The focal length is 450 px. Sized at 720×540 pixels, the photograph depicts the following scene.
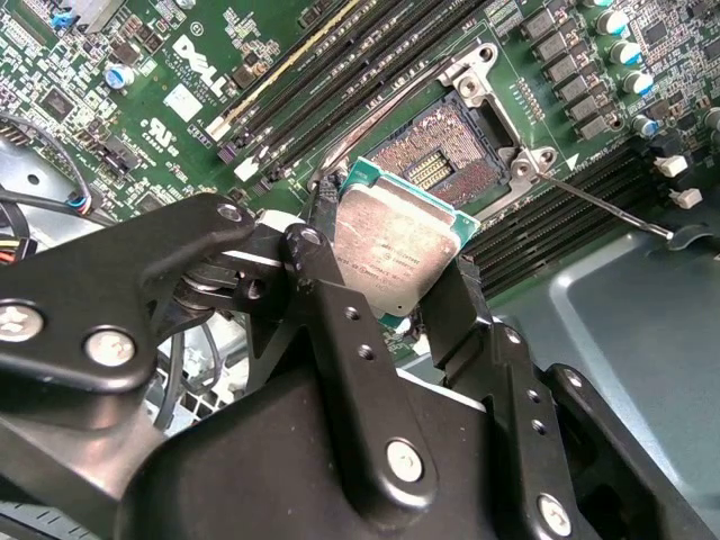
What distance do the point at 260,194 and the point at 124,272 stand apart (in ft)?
0.490

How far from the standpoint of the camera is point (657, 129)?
19.9 cm

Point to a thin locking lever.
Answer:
[596,204]

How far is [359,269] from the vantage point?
0.146 meters

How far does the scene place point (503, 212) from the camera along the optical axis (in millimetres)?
224

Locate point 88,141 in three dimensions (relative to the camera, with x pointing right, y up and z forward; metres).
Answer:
(-0.127, 0.060, 0.207)

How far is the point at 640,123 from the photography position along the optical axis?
195 mm

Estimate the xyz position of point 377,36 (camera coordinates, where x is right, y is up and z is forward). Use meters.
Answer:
(0.008, 0.094, 0.180)

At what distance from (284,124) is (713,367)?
0.197 metres

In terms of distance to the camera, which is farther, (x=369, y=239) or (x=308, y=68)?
(x=308, y=68)

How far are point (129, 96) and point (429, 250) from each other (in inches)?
6.01

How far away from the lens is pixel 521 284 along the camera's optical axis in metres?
0.246

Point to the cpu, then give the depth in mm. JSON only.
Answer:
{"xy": [395, 246], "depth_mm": 143}

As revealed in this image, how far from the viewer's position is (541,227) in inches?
8.94

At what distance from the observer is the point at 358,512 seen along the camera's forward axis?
60 millimetres

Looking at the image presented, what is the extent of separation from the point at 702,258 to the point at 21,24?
30.9cm

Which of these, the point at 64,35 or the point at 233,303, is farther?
the point at 64,35

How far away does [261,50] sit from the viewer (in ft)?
0.608

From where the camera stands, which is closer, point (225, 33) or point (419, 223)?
point (419, 223)
